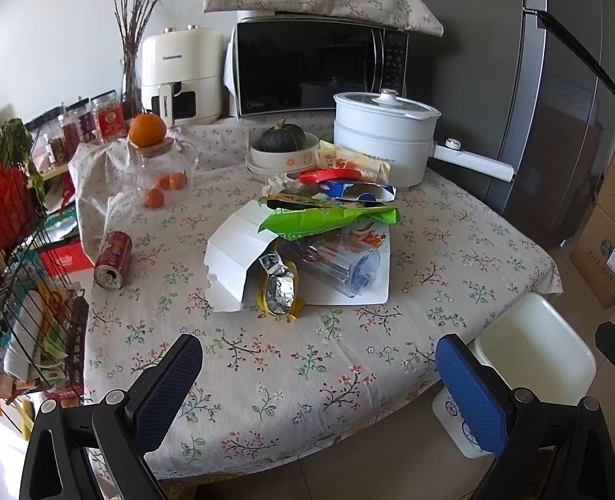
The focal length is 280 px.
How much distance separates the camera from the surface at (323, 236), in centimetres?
31.8

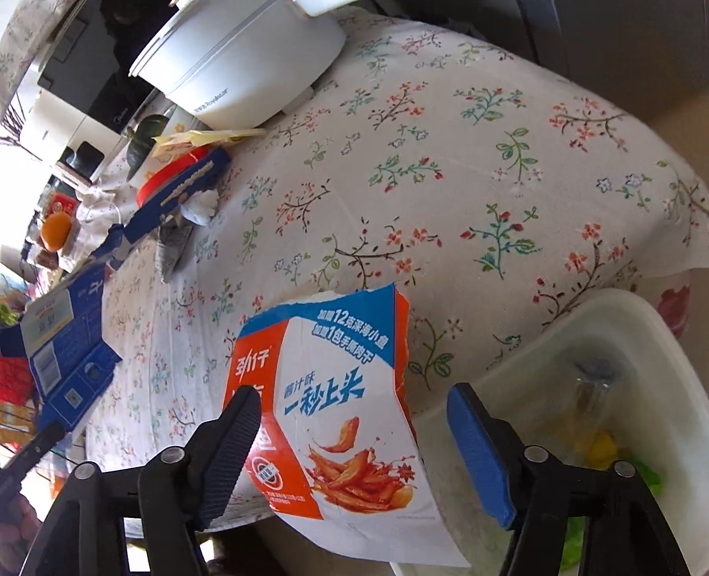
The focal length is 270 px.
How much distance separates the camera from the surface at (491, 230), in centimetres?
14.5

